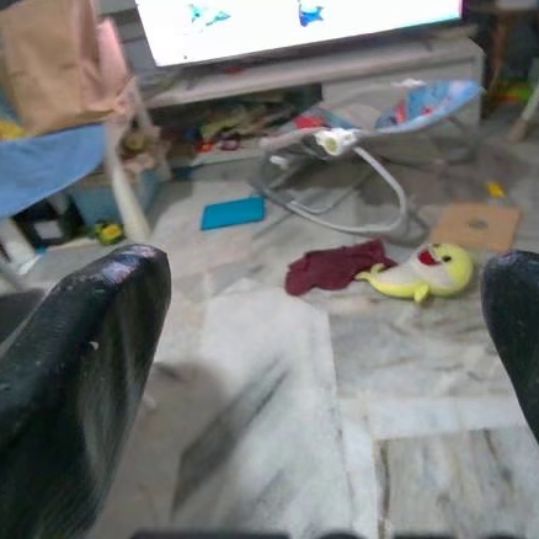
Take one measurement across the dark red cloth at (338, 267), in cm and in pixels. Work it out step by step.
Real size ≈ 26.9 cm
Endpoints: (285, 278), (388, 258)
Size in pixels = √((388 − 285)² + (278 − 258)²) = 105 px
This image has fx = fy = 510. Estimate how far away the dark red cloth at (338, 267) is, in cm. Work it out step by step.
Distance = focal length × real size / size in pixels = 510 × 26.9 / 105 = 130.7 cm
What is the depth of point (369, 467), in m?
0.890
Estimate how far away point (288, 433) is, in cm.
96.8
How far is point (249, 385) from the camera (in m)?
1.072
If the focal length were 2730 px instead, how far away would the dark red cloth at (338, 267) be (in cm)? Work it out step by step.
Distance = focal length × real size / size in pixels = 2730 × 26.9 / 105 = 699.4 cm
